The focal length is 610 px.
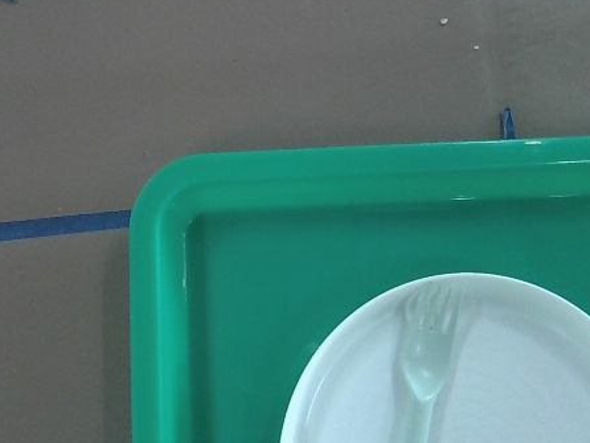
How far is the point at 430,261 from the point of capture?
331 mm

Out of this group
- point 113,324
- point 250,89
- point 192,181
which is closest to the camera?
point 192,181

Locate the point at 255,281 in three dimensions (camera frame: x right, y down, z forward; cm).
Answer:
(-2.1, 3.1, 32.1)

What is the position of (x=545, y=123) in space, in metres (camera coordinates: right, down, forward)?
(0.137, -0.054, 0.349)

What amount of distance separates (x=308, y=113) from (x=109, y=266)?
0.447 feet

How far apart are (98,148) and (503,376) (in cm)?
24.1

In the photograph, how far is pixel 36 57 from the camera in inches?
12.98

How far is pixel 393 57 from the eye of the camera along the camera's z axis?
1.137 feet

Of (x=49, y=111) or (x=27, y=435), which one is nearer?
(x=27, y=435)

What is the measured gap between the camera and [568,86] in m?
0.353

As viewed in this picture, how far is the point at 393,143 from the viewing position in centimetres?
34.0

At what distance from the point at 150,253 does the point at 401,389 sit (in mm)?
141

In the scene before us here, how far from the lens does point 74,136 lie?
32.6 cm

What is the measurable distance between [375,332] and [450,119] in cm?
12.5

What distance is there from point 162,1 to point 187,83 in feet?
0.164

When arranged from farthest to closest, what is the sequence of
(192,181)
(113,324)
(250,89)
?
(250,89) → (113,324) → (192,181)

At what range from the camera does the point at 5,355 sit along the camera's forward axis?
310 mm

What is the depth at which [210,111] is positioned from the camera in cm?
33.4

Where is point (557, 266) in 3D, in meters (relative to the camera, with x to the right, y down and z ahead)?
(0.139, 0.024, 0.337)

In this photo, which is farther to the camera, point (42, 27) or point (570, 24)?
point (570, 24)

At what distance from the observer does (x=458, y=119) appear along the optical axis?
13.58 inches

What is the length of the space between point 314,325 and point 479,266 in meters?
0.093

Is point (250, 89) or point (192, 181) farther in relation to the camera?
point (250, 89)
